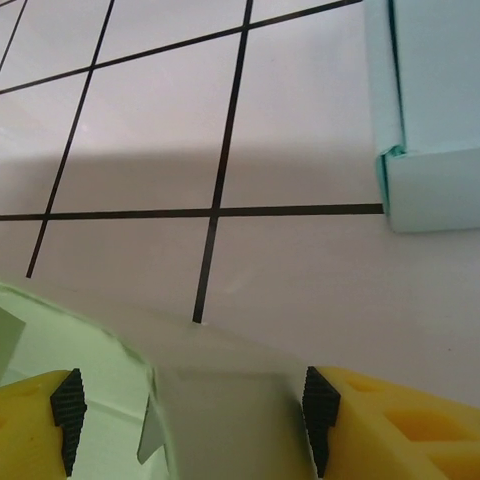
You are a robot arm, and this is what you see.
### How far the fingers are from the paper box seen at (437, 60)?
10 centimeters

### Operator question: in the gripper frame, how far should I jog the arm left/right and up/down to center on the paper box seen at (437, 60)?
right: 6 centimeters and up: 7 centimeters

